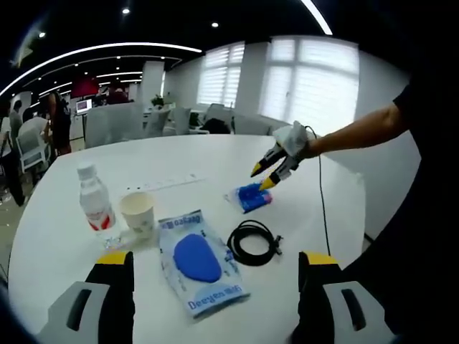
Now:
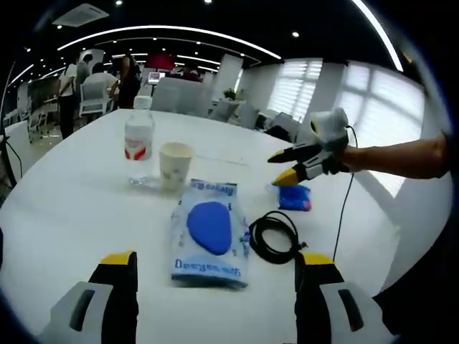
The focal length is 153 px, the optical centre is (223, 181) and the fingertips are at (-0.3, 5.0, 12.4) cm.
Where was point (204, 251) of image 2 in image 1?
[204, 284]
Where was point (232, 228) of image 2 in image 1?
[214, 252]
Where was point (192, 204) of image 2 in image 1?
[172, 246]
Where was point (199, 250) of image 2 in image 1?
[199, 285]
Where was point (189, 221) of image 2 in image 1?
[178, 263]
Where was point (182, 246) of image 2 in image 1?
[186, 289]
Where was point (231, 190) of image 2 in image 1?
[197, 217]
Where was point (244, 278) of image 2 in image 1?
[245, 290]
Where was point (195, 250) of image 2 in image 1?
[196, 287]
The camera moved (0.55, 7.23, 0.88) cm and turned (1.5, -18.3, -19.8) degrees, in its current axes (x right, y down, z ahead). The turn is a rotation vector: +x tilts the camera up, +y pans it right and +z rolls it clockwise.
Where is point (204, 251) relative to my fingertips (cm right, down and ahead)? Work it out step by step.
Same point in image 1: (204, 284)
Lens distortion: too large to triangulate
Depth by eye: about 23.2 cm
Right of the camera: about -3.0 cm
Down from the camera: about 11.7 cm
Offset = (right, down, depth) - fingertips = (-3.0, 11.7, 23.2) - (-0.3, 5.0, 12.4) = (-2.7, 6.7, 10.8) cm
Between the fingers? no
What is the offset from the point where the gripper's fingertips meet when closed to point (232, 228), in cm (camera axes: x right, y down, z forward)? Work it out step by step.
Same point in image 1: (214, 252)
Lens distortion: too large to triangulate
Depth by eye: about 29.6 cm
Right of the camera: about 1.9 cm
Down from the camera: about 9.4 cm
Offset = (right, down, depth) - fingertips = (1.9, 9.4, 29.6) - (-0.3, 5.0, 12.4) = (2.2, 4.4, 17.2) cm
Between the fingers? no
